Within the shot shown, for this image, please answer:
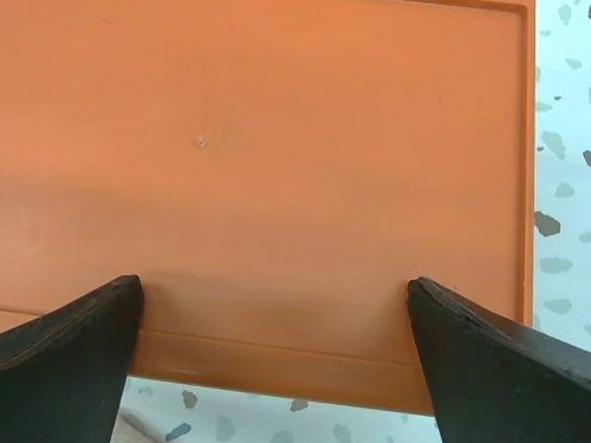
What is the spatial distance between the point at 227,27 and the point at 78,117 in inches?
2.52

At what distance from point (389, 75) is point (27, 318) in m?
0.150

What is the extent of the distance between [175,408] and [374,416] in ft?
0.395

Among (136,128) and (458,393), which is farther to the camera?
(136,128)

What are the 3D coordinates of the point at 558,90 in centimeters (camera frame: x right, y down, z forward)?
(18.7, -9.3, 33.7)

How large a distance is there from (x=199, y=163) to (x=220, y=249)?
3.2cm

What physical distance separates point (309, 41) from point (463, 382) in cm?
12.9

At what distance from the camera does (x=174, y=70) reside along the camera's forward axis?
0.555ft

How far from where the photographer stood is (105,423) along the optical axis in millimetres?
119

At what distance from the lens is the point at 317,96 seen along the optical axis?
0.169 m

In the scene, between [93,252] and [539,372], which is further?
[93,252]

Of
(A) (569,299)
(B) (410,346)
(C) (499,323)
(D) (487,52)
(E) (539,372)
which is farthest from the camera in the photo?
(A) (569,299)

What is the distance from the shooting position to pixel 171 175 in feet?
0.524

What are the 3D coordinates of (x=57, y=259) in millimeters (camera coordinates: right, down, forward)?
(-79, 13, 151)

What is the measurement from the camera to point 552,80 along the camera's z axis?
1.110ft

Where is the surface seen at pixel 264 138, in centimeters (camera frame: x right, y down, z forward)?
(-1.1, -2.9, 16.4)

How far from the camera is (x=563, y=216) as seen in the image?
1.032ft

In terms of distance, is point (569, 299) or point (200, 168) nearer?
point (200, 168)

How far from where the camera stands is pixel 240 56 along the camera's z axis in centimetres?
17.1

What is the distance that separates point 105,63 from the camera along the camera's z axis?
0.169m

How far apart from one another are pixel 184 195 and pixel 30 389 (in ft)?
0.278

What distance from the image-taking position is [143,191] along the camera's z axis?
15.8cm

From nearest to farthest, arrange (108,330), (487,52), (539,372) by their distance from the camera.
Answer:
(539,372), (108,330), (487,52)
